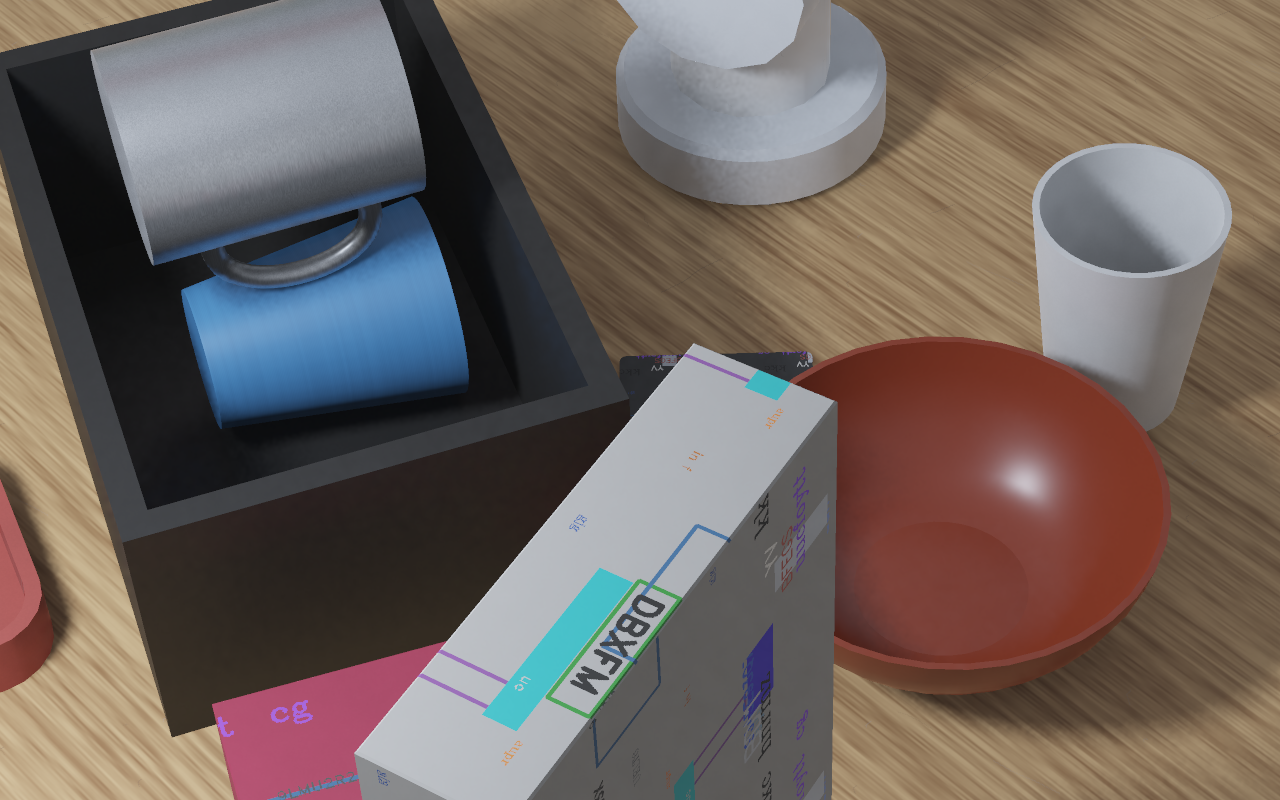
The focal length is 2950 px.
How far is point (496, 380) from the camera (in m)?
1.309
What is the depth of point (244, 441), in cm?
128.9
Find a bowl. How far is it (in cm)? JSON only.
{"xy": [982, 513], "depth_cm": 124.1}
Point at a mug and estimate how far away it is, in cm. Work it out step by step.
Location: (262, 131)
Endpoints: (125, 185), (414, 109)
Size in pixels = √((414 − 125)² + (185 − 109)²) = 299 px
Physical size ≈ 11.6 cm
Depth = focal length × physical size / size in pixels = 2950 × 11.6 / 299 = 114.4 cm
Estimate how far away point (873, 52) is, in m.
1.404
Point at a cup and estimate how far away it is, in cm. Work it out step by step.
Location: (1129, 233)
Endpoints: (1081, 373), (1152, 146)
Size in pixels = √((1152 − 1081)² + (373 − 146)²) = 238 px
Physical size ≈ 10.0 cm
Depth = focal length × physical size / size in pixels = 2950 × 10.0 / 238 = 123.9 cm
